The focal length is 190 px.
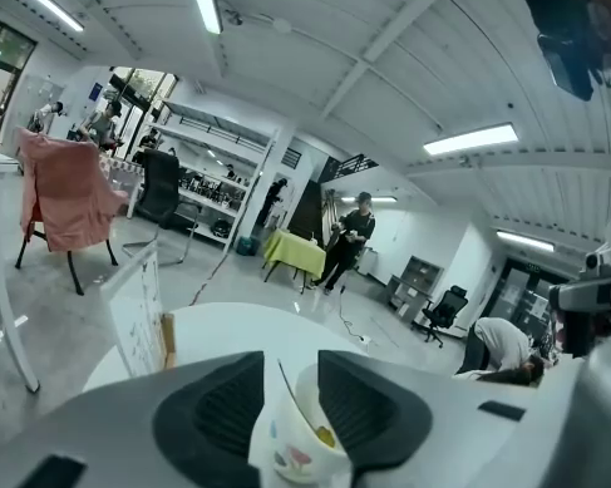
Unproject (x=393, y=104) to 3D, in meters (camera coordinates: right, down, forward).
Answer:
(1.176, -1.858, 2.144)

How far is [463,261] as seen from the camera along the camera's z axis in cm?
318.9

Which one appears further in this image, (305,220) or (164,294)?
(305,220)

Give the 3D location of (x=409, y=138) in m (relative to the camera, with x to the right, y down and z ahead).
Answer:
(1.646, -1.679, 2.652)

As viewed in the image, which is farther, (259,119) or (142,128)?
(259,119)

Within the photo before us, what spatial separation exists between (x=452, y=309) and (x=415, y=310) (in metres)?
0.679

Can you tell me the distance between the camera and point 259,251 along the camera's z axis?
10.934 feet

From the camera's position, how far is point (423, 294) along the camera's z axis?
3228mm

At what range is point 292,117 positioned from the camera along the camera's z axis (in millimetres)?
2932

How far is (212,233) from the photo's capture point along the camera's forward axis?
2548mm

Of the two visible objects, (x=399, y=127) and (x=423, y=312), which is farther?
(x=423, y=312)

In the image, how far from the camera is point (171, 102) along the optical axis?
2025 mm

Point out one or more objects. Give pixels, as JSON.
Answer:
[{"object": "small upright sign", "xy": [143, 312]}, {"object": "cup", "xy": [297, 444]}]

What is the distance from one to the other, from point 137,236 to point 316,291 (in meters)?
2.489

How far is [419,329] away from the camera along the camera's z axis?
3.233 meters

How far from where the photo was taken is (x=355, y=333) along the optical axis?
1985 mm

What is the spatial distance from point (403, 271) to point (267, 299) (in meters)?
3.433

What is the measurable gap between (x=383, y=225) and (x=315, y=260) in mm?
3611
